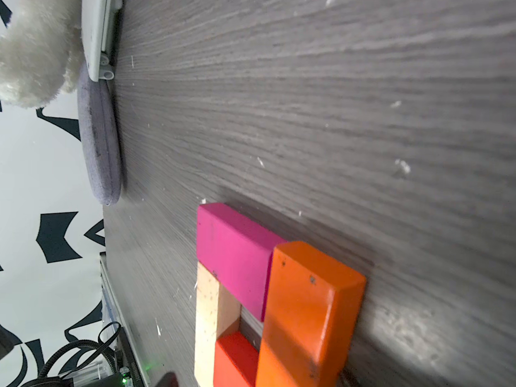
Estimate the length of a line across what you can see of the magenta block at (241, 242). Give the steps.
Actual size ≈ 3.1 cm
Opposite edges: (220, 281), (254, 222)
Apparent size = sqrt((254 - 220)^2 + (281 - 222)^2) = 68 px
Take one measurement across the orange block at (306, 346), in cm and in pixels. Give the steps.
Actual size ≈ 3.1 cm
Opposite edges: (262, 335), (346, 356)
Apparent size = sqrt((346 - 262)^2 + (356 - 335)^2) = 87 px
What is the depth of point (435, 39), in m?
0.063
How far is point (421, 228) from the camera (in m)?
0.070
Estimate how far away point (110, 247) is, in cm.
48.9
